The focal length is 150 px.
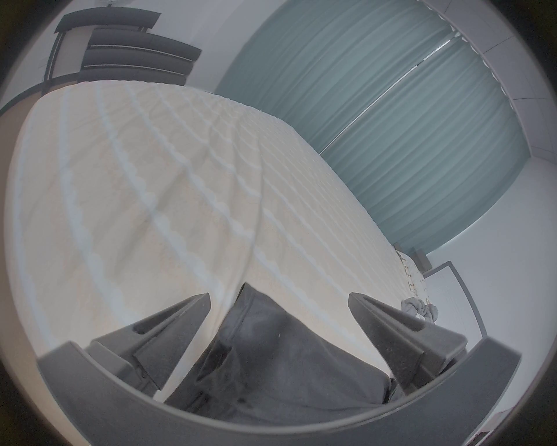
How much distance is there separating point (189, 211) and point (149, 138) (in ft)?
0.483

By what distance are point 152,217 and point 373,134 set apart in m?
1.699

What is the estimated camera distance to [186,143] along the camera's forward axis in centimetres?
21.4

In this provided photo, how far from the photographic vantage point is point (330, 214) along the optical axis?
0.452 m

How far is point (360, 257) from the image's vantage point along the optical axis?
437 millimetres

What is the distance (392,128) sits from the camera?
106.9 cm

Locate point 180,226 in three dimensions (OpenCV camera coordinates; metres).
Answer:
(-0.104, 0.004, 0.144)

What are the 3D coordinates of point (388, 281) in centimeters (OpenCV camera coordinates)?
(47.6, 24.9, 53.1)

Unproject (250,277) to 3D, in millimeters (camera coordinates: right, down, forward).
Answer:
(-32, 63, 168)

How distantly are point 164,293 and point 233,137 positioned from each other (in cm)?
34.8

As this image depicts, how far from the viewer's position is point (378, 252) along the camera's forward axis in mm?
642

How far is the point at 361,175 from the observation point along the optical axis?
1.365 metres

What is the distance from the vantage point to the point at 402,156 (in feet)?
3.716

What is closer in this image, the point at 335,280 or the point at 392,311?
the point at 392,311

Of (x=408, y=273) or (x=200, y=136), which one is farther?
(x=408, y=273)

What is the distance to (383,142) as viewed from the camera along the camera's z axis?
45.67 inches

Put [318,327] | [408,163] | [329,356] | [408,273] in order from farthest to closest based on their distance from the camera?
[408,163] > [408,273] > [318,327] > [329,356]

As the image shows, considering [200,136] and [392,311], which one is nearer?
[392,311]

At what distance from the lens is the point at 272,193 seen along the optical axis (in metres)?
0.299

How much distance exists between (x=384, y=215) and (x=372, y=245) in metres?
1.101

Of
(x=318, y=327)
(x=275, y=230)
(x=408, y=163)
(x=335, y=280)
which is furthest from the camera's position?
(x=408, y=163)

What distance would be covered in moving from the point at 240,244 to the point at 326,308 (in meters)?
0.171

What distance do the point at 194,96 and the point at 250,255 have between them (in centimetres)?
48.2
